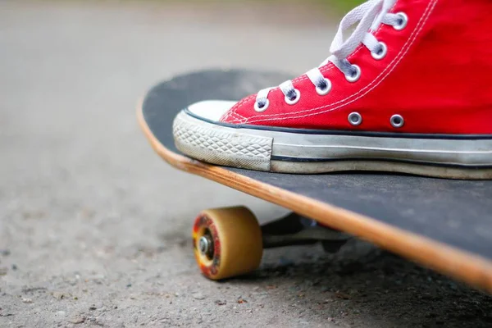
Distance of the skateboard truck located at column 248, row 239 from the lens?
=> ~69.2cm
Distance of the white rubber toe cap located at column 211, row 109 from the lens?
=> ~68.3cm
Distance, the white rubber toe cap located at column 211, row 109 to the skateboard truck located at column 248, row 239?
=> ~10.3cm
